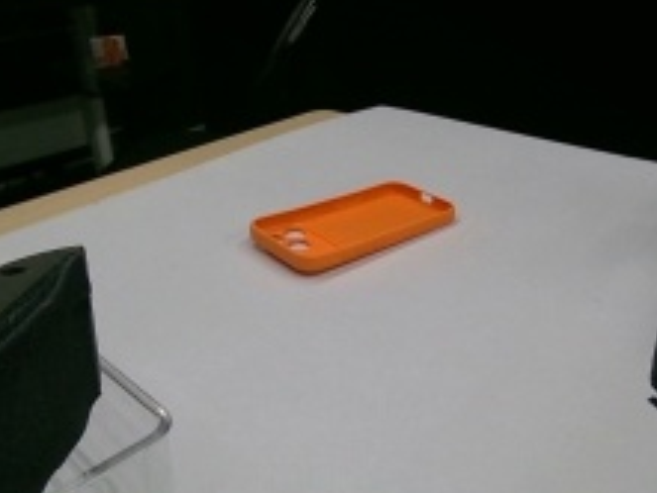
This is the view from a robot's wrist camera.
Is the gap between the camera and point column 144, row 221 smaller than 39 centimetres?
no
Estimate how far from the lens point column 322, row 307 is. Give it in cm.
39.1 centimetres
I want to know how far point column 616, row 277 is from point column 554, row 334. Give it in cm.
9.1 centimetres
